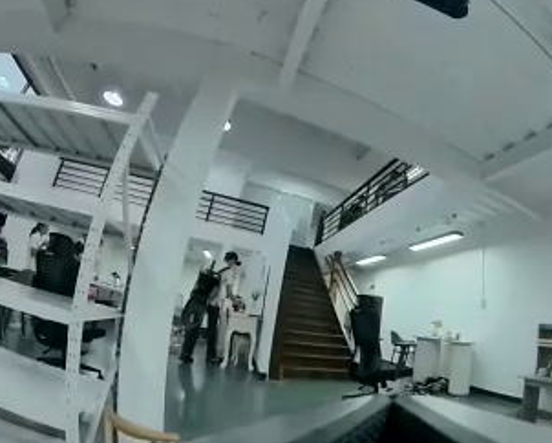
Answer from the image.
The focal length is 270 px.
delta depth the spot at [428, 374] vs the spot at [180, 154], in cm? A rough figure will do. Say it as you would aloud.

One hundred thirty centimetres.

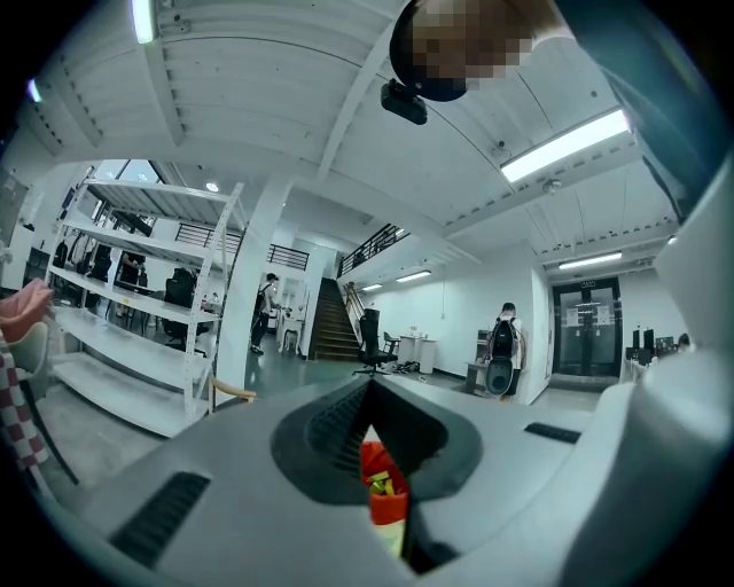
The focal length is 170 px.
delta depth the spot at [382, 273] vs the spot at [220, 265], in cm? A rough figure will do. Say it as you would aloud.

Three hundred thirty-five centimetres.

